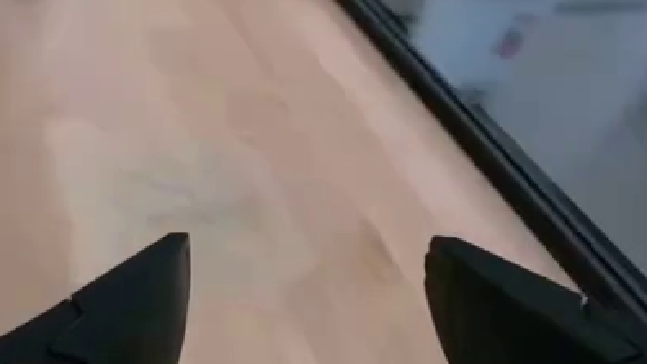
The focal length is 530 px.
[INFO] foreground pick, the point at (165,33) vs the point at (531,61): the point at (165,33)
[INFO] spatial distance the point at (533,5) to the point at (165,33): 1.44 meters
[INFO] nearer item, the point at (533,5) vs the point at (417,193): the point at (417,193)
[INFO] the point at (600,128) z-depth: 2.10 meters
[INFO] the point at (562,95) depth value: 2.19 meters
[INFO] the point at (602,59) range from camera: 2.48 meters
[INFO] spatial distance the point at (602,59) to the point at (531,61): 0.39 meters
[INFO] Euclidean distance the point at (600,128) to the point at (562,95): 0.19 meters
